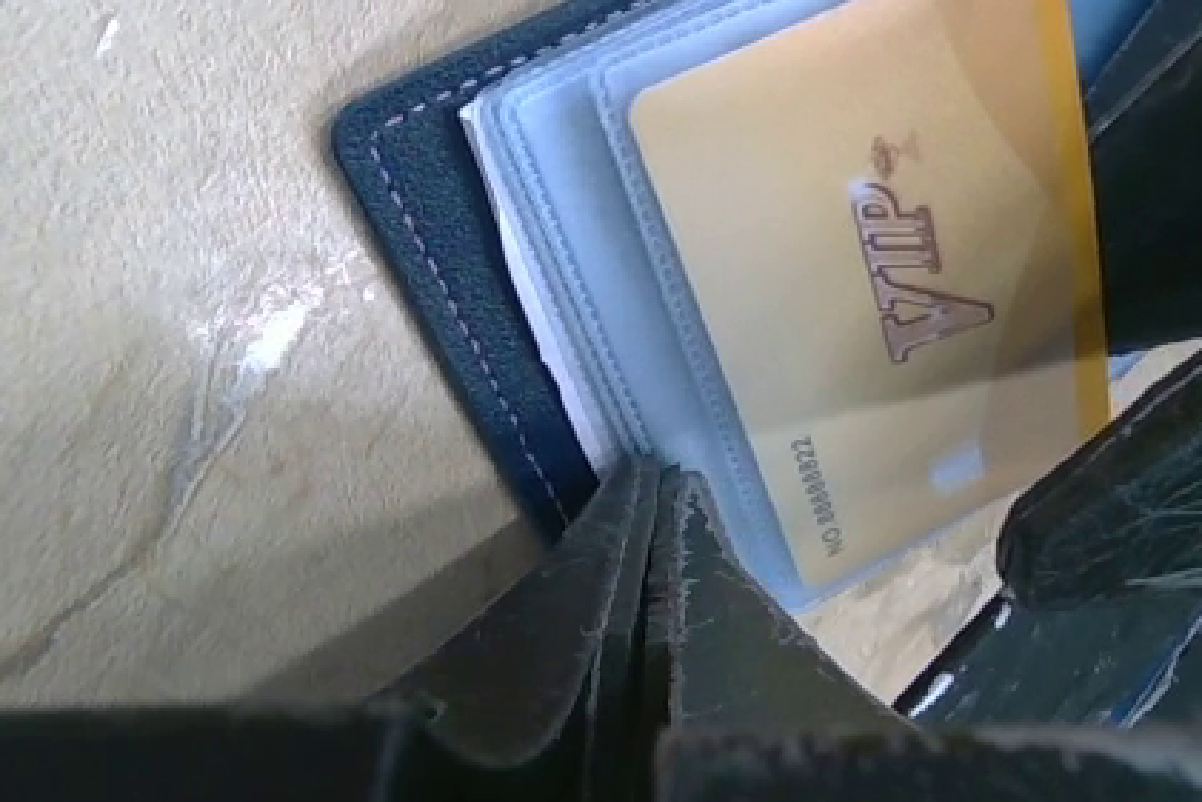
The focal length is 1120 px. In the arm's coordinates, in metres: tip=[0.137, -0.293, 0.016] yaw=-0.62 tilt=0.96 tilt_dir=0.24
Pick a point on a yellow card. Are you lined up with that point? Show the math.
Yellow card: at (875, 184)
Spot straight below the gripper: (626, 478)
Offset right in the picture ≈ 0.013 m
Offset up in the picture ≈ 0.041 m
Picture right, in the arm's axes = (cos(yaw), sin(yaw)) = (cos(-0.62), sin(-0.62)) = (0.814, -0.581)
Picture up, in the arm's axes = (-sin(yaw), cos(yaw)) = (0.581, 0.814)
Move = offset right · picture right + offset up · picture up = 0.013 · (0.814, -0.581) + 0.041 · (0.581, 0.814) = (0.034, 0.026) m
Target = tip + move = (0.137, -0.293) + (0.034, 0.026) = (0.171, -0.267) m
Distance to move = √(0.034² + 0.026²) = 0.043 m
Lined up (within 0.02 m)? 0.043 ≥ 0.02, so no
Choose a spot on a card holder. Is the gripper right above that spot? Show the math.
Card holder: at (403, 152)
Spot straight below the gripper: (626, 478)
Offset right in the picture ≈ -0.033 m
Offset up in the picture ≈ 0.045 m
Picture right, in the arm's axes = (cos(yaw), sin(yaw)) = (cos(-0.62), sin(-0.62)) = (0.814, -0.581)
Picture up, in the arm's axes = (-sin(yaw), cos(yaw)) = (0.581, 0.814)
Move = offset right · picture right + offset up · picture up = -0.033 · (0.814, -0.581) + 0.045 · (0.581, 0.814) = (-0.001, 0.056) m
Target = tip + move = (0.137, -0.293) + (-0.001, 0.056) = (0.136, -0.237) m
Distance to move = √((-0.001)² + 0.056²) = 0.056 m
Lined up (within 0.02 m)? 0.056 ≥ 0.02, so no
